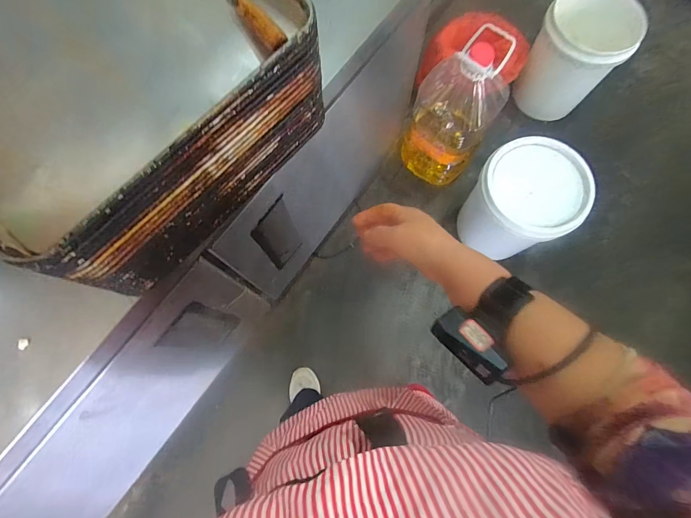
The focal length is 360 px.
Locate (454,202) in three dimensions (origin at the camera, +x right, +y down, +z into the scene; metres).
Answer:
(0.405, -0.210, 1.340)

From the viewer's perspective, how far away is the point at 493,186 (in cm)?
104.3

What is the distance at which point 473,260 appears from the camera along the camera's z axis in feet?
1.168

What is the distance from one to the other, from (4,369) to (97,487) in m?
0.503

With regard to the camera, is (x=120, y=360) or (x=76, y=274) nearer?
(x=76, y=274)

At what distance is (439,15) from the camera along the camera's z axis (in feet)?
5.579

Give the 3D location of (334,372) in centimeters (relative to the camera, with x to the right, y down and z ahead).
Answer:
(-4.1, 41.2, 130.1)

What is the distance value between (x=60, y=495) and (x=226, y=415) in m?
0.566

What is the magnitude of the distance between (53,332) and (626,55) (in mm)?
1675

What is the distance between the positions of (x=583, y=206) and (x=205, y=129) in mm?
1019

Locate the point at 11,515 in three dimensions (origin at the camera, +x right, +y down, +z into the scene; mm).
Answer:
(-525, 403, 573)

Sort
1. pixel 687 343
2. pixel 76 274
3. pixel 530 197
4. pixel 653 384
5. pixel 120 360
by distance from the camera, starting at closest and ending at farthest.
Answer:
pixel 653 384 < pixel 76 274 < pixel 120 360 < pixel 530 197 < pixel 687 343

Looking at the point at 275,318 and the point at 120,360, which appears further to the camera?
the point at 275,318

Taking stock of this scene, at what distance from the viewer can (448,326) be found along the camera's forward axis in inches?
13.10

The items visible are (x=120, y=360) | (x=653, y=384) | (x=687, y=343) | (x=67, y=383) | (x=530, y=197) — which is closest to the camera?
(x=653, y=384)

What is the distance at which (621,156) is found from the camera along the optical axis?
5.039 feet

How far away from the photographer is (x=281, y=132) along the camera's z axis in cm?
48.3

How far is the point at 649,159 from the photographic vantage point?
4.733 ft

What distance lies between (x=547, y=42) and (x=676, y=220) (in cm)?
80.4

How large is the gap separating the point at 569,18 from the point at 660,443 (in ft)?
4.503

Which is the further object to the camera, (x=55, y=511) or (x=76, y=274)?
(x=55, y=511)

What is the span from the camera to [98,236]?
355 mm

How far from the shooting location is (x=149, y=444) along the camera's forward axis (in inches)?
36.79
